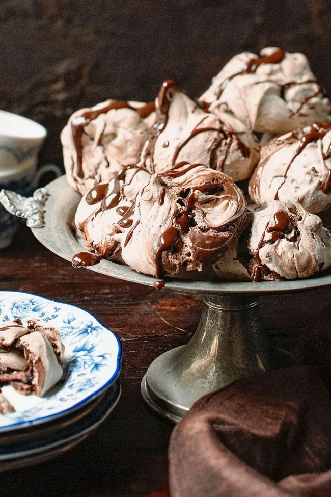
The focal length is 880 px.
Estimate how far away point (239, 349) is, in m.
0.596
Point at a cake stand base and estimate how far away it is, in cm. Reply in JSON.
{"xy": [212, 356], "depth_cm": 59.6}
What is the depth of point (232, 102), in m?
0.708
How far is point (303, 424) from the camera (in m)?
0.520
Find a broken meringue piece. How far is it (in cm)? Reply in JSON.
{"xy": [166, 220], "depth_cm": 52.8}
